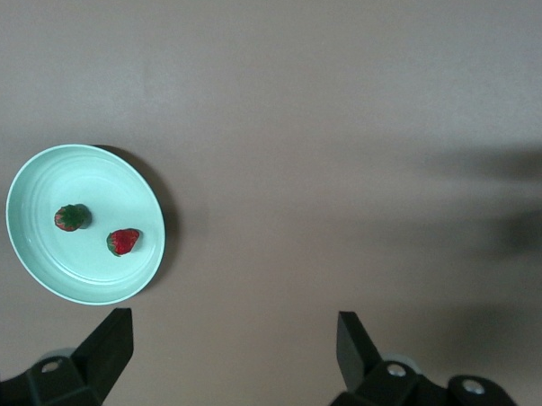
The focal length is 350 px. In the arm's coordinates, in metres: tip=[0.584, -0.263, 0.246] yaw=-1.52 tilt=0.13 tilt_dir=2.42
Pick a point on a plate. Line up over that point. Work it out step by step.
Plate: at (102, 182)
Spot straight below the gripper: (267, 213)
Gap right in the image ~ -0.196 m
Gap up in the image ~ 0.039 m
Image right, in the arm's axes = (cos(yaw), sin(yaw)) = (cos(-1.52), sin(-1.52)) = (0.051, -0.999)
Image up, in the arm's axes = (-sin(yaw), cos(yaw)) = (0.999, 0.051)
Move = gap right * image right + gap up * image up = -0.196 * (0.051, -0.999) + 0.039 * (0.999, 0.051) = (0.029, 0.198) m
New position = tip + move = (0.584, -0.263) + (0.029, 0.198) = (0.613, -0.065) m
Length of the move = sqrt(0.029**2 + 0.198**2) = 0.200 m
Lined up to begin with (within 0.02 m)? 0.200 >= 0.02, so no
